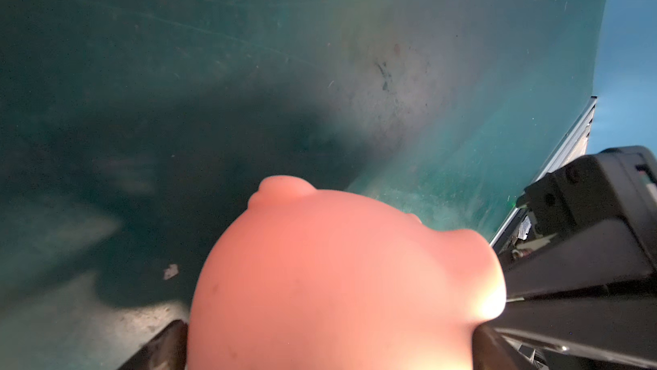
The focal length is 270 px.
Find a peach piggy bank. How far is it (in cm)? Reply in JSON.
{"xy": [343, 298], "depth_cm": 7.4}
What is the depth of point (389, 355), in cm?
7.2
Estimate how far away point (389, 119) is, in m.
0.177
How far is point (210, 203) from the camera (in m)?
0.120
